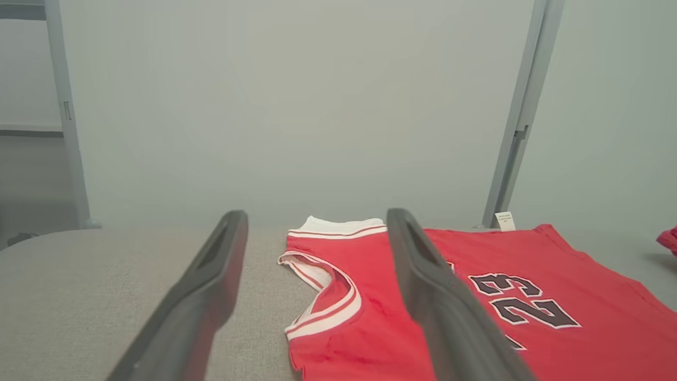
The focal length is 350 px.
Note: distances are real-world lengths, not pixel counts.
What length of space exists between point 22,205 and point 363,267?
164.4 cm

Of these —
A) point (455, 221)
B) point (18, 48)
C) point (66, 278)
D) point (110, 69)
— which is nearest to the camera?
point (66, 278)

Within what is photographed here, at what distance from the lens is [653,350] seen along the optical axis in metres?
0.318

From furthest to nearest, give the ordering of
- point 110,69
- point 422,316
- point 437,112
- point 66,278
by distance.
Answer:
point 437,112 → point 110,69 → point 66,278 → point 422,316

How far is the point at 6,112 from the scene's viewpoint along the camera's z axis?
2219 millimetres

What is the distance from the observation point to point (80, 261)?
1.269 feet

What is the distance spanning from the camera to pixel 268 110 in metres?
0.729

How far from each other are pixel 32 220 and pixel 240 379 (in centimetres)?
149.2

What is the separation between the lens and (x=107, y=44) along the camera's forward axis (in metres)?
0.637

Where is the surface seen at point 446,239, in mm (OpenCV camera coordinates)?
(153, 70, 504)

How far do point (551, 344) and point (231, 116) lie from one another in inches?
25.62

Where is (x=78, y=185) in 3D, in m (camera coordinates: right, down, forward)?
(-0.562, -0.012, 0.719)

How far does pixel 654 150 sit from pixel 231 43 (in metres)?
1.056

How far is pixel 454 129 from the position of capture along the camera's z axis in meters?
0.810

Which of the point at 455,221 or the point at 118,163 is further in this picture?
the point at 455,221

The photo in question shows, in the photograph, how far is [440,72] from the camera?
0.760 metres

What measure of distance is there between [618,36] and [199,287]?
1.035 metres

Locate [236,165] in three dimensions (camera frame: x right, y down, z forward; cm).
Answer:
(-22.4, -5.5, 75.9)

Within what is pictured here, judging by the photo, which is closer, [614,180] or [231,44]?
[231,44]

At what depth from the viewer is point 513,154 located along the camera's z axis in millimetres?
864

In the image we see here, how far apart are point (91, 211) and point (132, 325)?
23.30 inches

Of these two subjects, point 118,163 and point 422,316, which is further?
point 118,163

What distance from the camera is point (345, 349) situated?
278 mm
